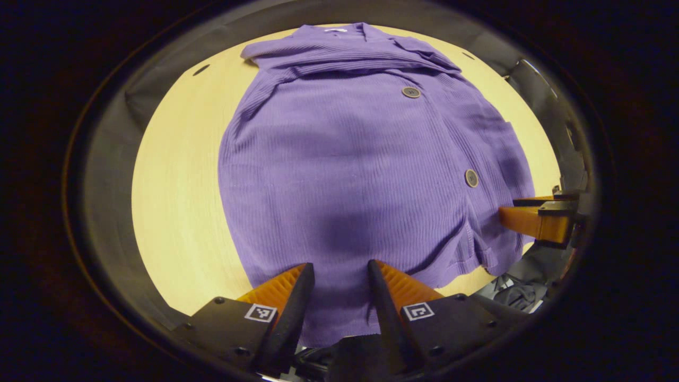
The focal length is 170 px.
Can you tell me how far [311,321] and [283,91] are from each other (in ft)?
0.927

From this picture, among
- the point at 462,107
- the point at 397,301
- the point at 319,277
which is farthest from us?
the point at 462,107

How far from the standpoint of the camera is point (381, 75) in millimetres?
165

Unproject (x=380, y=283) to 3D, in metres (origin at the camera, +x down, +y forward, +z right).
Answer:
(0.066, 0.096, 0.027)

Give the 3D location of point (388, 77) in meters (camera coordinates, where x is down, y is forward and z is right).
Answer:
(-0.173, 0.164, 0.064)

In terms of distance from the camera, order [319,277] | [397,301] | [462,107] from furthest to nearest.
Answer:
[462,107] → [319,277] → [397,301]

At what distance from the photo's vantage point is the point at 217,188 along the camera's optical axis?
14.3 cm

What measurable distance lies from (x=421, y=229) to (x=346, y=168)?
0.087m

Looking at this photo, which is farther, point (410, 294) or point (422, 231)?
point (422, 231)

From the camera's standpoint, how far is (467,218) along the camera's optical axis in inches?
5.01

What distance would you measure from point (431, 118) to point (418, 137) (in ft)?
0.127

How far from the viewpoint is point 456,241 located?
0.121 meters

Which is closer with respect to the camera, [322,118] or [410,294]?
[410,294]

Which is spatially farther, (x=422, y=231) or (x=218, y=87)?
(x=218, y=87)

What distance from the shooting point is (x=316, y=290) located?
0.404 ft

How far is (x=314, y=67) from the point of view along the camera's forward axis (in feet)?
0.489

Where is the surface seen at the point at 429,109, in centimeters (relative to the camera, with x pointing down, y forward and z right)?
(-11.1, 15.2, 10.3)

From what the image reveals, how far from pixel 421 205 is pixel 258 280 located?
0.537 feet

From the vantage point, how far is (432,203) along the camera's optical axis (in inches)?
5.22

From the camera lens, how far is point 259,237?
0.418 feet

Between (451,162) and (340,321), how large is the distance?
205 millimetres

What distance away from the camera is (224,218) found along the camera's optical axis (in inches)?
5.41

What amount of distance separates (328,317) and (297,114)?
0.741ft
